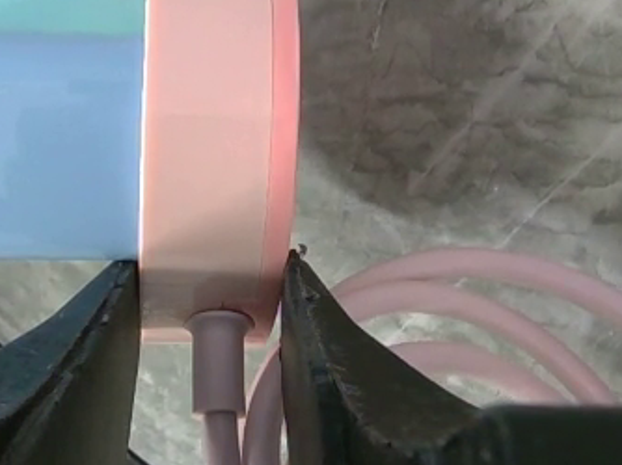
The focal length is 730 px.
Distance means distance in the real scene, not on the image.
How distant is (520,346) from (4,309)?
297 millimetres

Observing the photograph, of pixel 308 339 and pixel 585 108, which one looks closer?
pixel 308 339

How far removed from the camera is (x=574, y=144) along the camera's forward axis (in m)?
0.191

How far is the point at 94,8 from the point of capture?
0.141 meters

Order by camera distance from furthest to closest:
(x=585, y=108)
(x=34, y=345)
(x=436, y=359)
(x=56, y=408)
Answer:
(x=436, y=359)
(x=585, y=108)
(x=34, y=345)
(x=56, y=408)

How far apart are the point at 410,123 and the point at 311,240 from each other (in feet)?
0.190

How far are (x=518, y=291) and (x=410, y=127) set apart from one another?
56 mm

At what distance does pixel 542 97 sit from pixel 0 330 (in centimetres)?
33.4

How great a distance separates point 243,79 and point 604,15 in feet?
0.323

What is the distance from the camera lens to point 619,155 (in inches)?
7.33

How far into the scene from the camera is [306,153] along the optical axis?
9.44 inches

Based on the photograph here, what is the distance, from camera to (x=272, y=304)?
0.454 ft

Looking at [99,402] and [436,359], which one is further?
[436,359]

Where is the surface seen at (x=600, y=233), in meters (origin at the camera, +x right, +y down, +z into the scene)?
(0.074, 0.000, 0.196)

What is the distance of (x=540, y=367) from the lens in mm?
219

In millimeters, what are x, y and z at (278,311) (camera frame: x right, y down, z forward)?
(-6, 14, 135)

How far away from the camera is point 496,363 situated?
21.6 cm

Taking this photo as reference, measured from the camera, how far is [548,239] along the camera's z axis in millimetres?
204

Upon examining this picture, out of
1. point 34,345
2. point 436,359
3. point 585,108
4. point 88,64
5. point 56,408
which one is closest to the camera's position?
point 56,408

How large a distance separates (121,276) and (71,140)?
26 mm

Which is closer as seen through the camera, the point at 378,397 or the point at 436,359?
the point at 378,397

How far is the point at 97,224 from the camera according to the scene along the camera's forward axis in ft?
0.420

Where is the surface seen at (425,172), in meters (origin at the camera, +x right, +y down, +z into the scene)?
(0.033, -0.018, 0.218)
